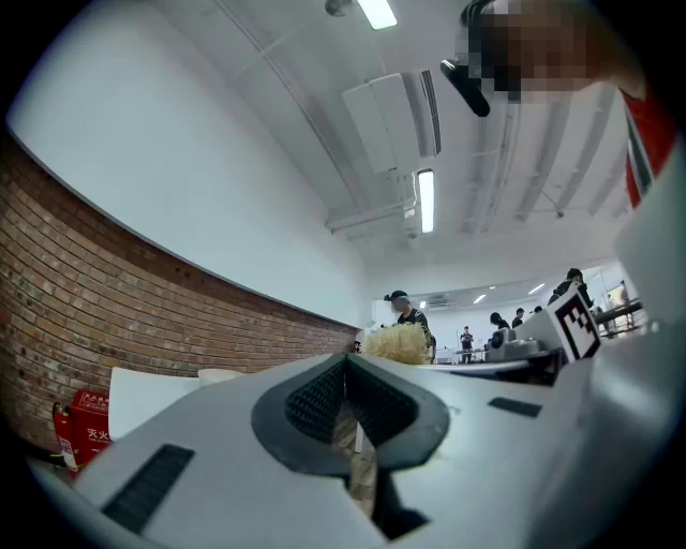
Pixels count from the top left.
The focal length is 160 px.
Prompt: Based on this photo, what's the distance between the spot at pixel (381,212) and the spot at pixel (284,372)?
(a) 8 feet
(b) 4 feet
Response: (a) 8 feet

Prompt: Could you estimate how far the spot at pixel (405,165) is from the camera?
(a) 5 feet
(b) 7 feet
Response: (a) 5 feet

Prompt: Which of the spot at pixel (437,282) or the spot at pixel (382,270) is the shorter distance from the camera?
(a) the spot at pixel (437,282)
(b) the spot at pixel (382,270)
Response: (a) the spot at pixel (437,282)

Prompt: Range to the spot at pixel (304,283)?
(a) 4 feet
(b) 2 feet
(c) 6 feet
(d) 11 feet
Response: (c) 6 feet

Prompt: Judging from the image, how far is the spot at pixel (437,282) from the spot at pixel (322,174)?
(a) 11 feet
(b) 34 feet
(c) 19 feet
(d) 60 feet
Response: (a) 11 feet

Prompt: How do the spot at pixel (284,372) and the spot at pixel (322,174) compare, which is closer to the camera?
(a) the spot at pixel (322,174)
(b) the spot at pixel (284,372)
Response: (b) the spot at pixel (284,372)

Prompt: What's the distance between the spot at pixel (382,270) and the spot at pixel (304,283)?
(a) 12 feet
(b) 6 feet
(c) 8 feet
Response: (c) 8 feet

